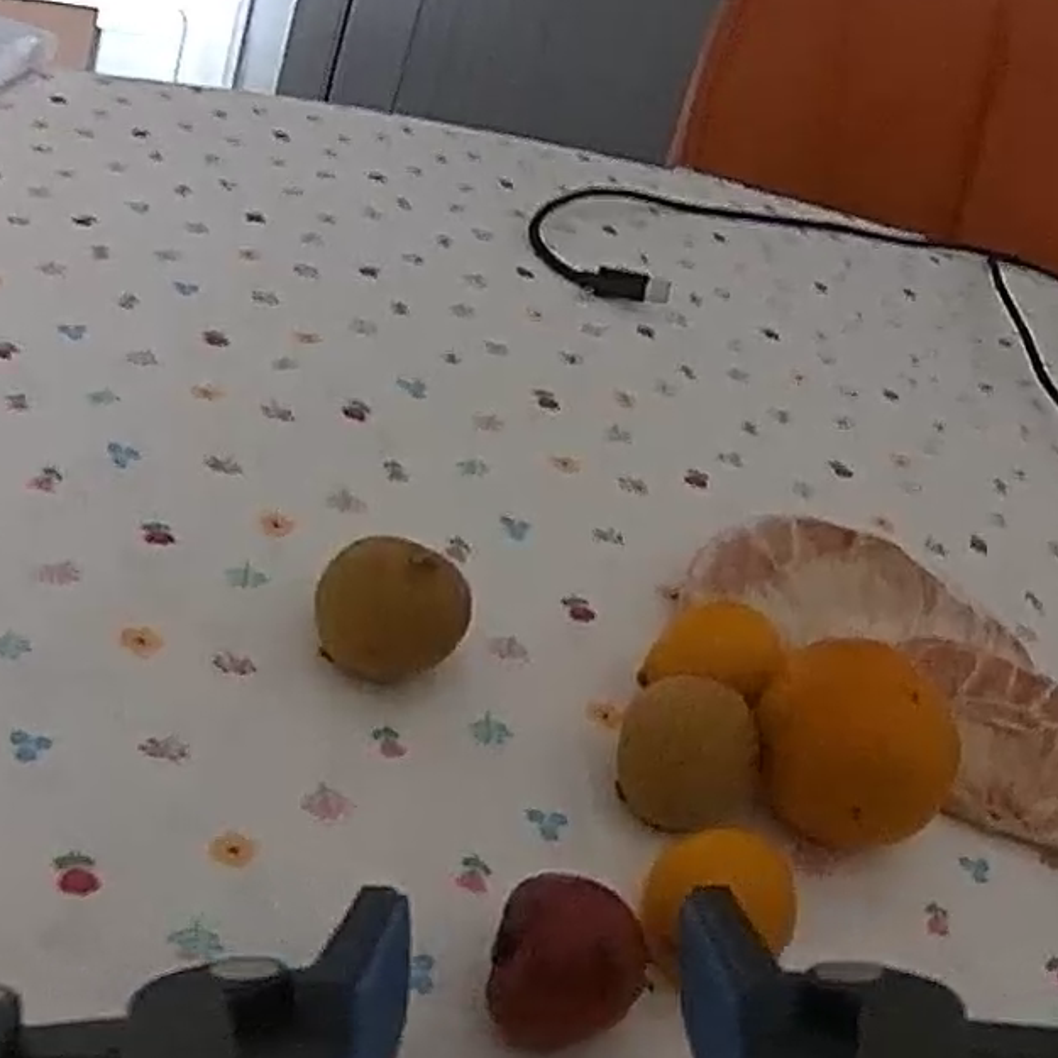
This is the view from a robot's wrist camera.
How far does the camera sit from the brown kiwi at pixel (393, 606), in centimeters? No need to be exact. About 22 cm
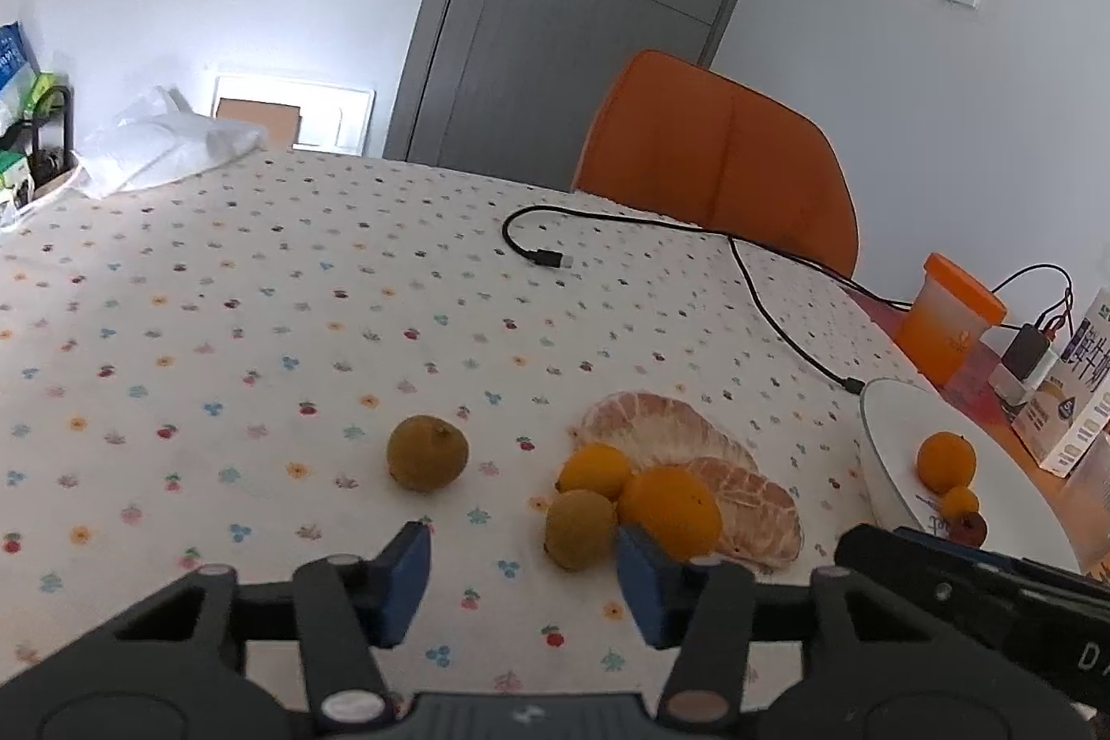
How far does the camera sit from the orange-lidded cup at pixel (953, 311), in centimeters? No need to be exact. About 45 cm
